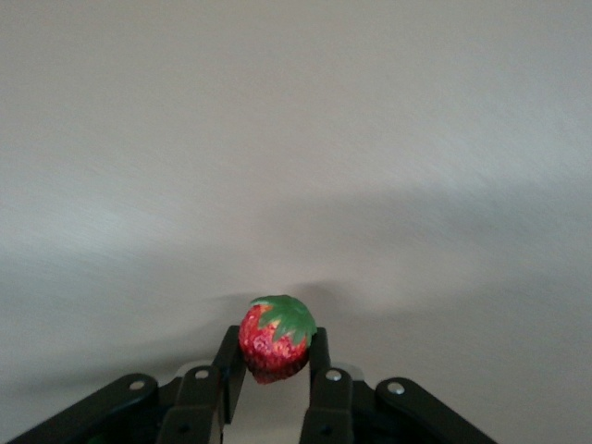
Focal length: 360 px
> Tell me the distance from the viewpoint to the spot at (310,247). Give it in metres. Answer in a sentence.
In this image, the depth of the spot at (310,247) is roughly 0.179 metres.
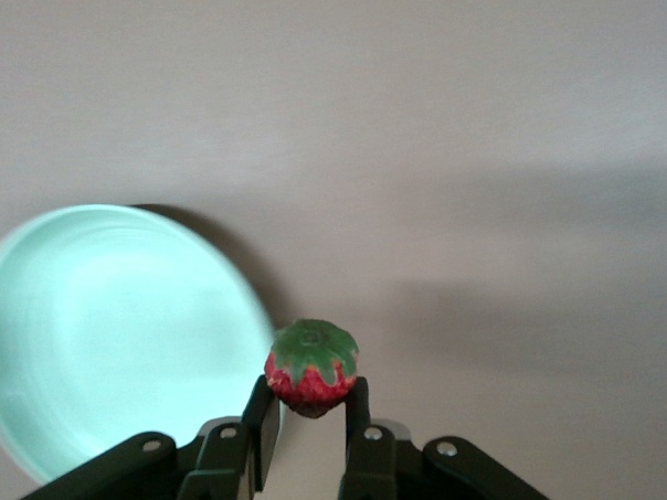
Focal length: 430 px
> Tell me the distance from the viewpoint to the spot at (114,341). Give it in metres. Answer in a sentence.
In this image, the depth of the spot at (114,341) is roughly 0.271 metres.
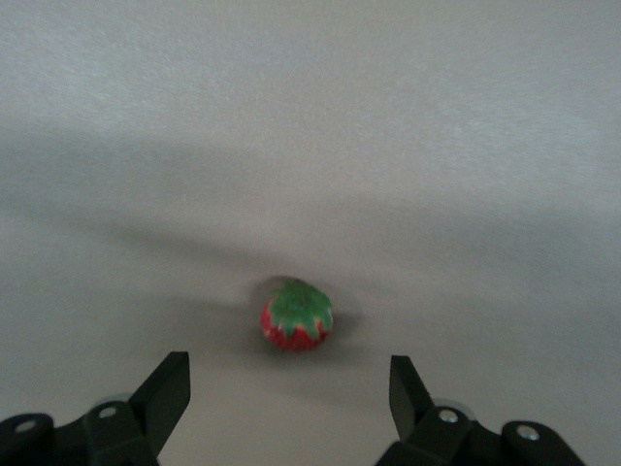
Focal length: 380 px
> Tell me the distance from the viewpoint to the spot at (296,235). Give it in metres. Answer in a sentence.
In this image, the depth of the spot at (296,235) is roughly 0.175 metres.
